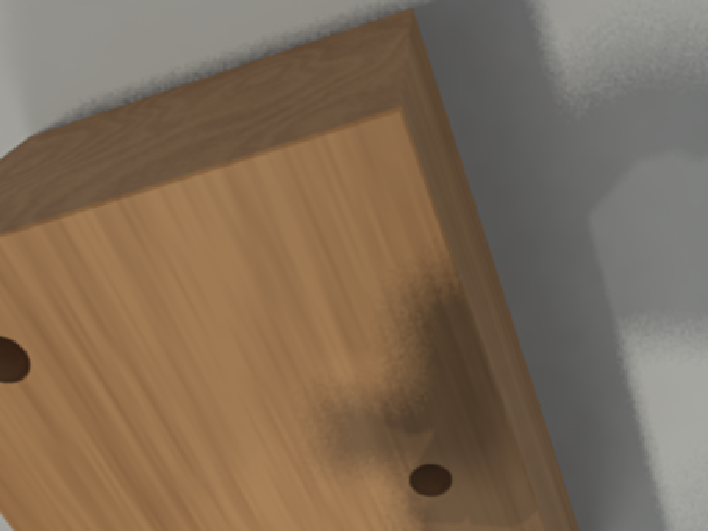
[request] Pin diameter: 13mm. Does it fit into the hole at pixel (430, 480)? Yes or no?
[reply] no
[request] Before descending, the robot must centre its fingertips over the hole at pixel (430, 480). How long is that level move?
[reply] approximately 12mm
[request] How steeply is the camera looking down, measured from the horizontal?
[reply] approximately 62 deg
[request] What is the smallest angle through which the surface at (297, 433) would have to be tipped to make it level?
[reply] approximately 0 deg
